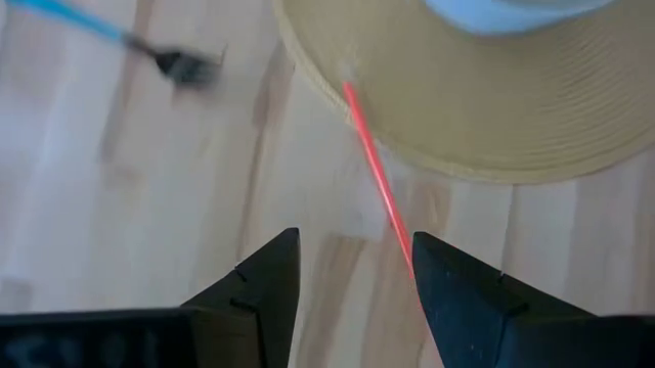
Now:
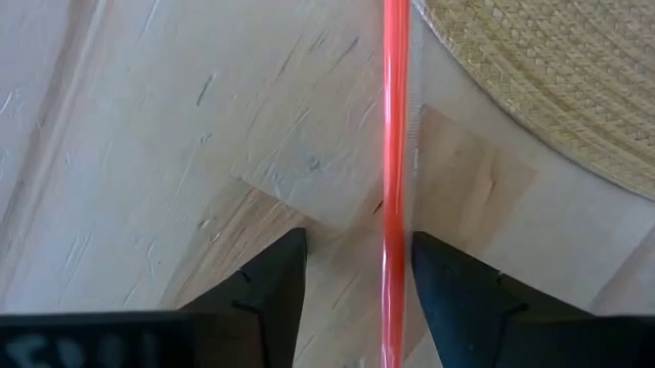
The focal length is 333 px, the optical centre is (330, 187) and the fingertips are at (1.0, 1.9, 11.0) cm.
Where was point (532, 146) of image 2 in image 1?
[443, 178]
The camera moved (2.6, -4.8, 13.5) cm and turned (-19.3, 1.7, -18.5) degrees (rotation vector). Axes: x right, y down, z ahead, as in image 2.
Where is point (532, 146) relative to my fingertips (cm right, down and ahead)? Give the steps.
Match in image 1: (443, 178)
Lens distortion: small
Corrected for the turn = (443, 178) rotated by (19.3, -1.7, 18.5) degrees = (453, 101)
Shift in x = 453 - 532 = -79 px
Pixels from centre = 453 - 330 = 123 px
Depth = (focal length * move right - pixels from centre * move ahead) / shift = (333 * 2.6 - 123 * 13.5) / (-79) = (865.8 - 1660.5) / (-79) = -794.7 / (-79) = 10.1 cm
Right of the camera = (x - centre x) * depth / focal length = (532 - 330) * 10.1 / 333 = 6.1 cm
Down from the camera = (y - centre y) * depth / focal length = (146 - 187) * 10.1 / 333 = -1.2 cm
From the fingertips = (right, down, depth) - fingertips = (6.1, -1.2, 10.1) - (1.0, 1.9, 11.0) = (5.1, -3.1, -0.9) cm
Between the fingers? no
